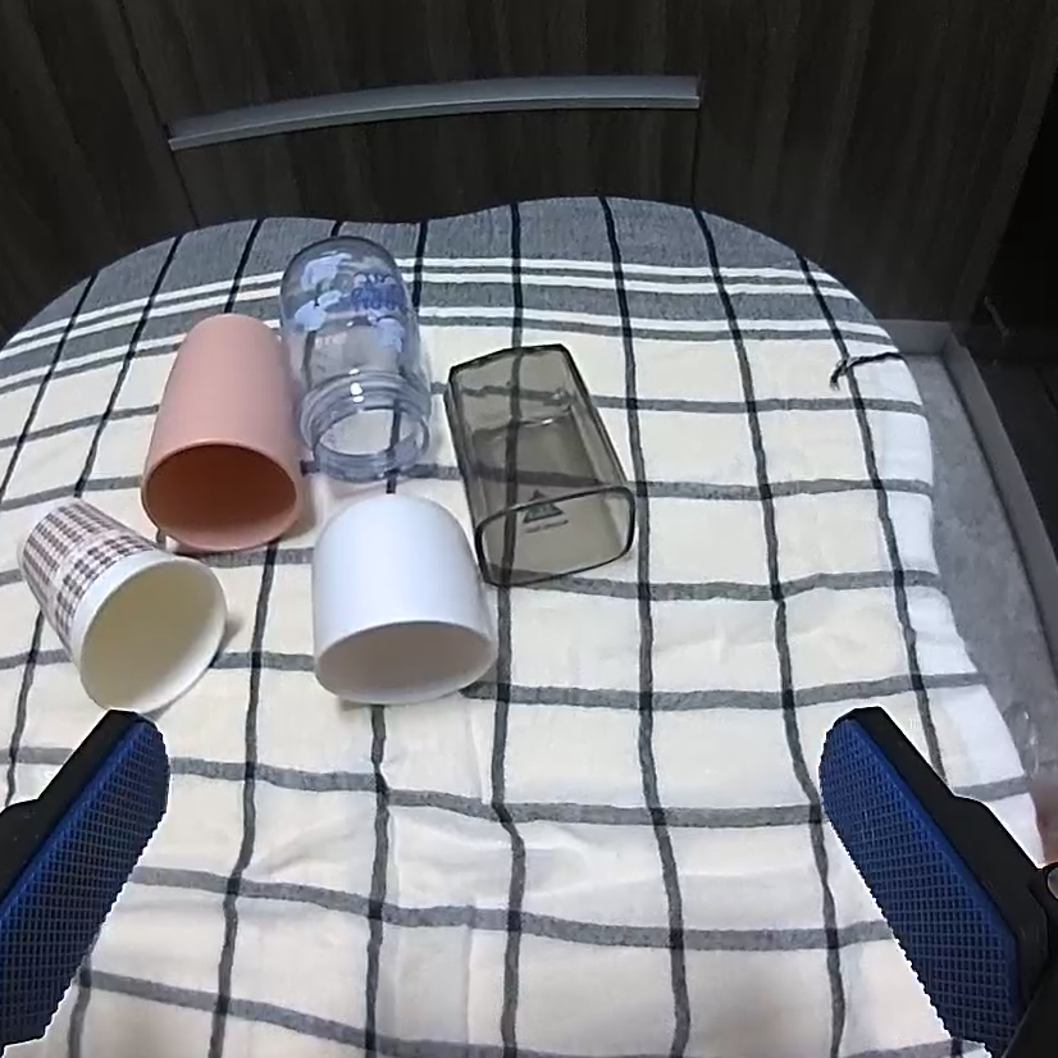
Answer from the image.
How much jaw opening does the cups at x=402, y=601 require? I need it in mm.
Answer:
~66 mm
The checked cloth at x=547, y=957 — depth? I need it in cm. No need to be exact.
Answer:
~25 cm
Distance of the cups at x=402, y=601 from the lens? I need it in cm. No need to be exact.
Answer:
~28 cm
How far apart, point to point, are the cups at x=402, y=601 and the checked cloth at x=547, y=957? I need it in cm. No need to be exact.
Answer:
~14 cm
